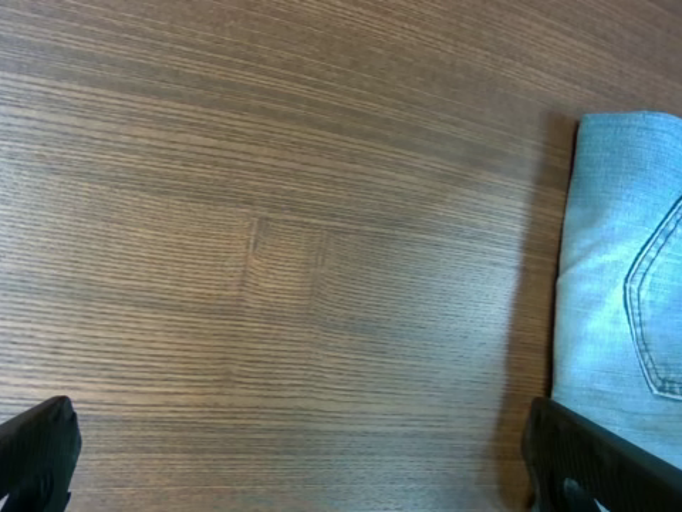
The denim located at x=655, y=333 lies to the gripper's right.
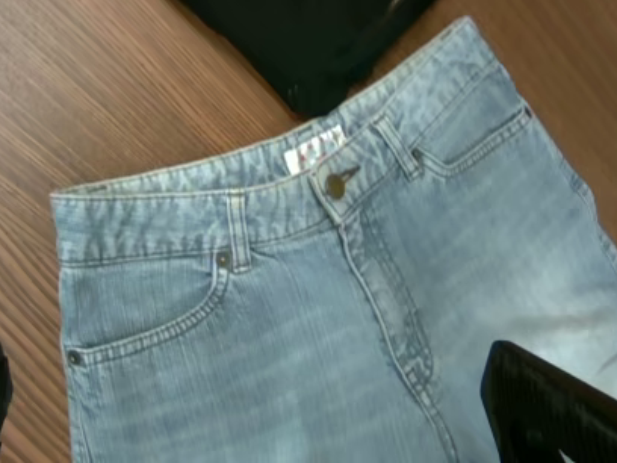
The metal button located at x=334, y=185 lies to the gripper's right.
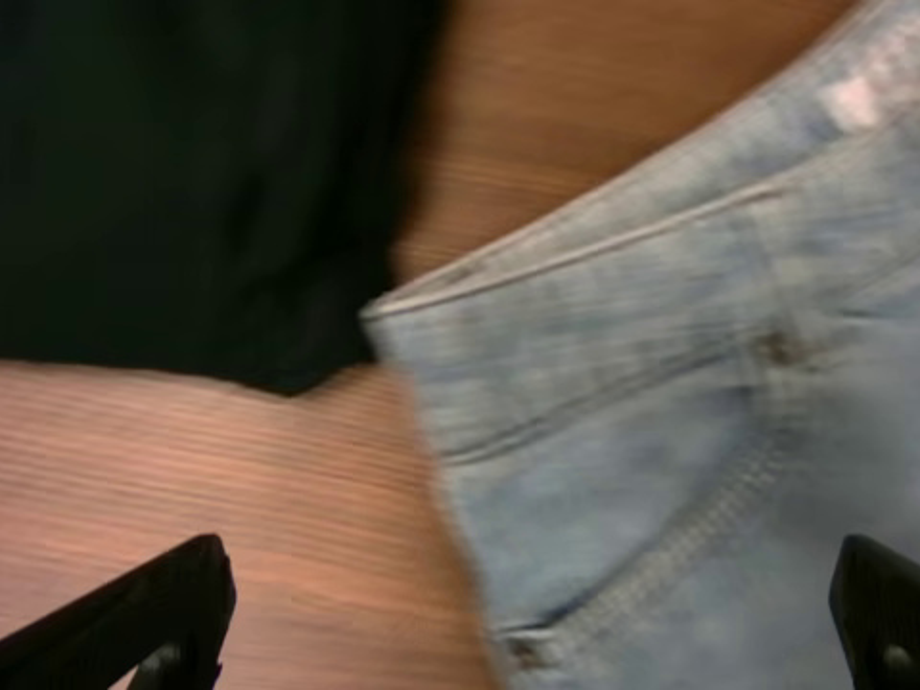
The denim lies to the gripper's right.
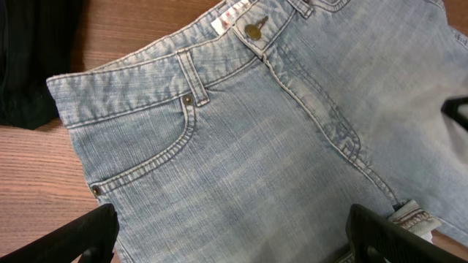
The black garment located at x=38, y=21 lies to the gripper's left.
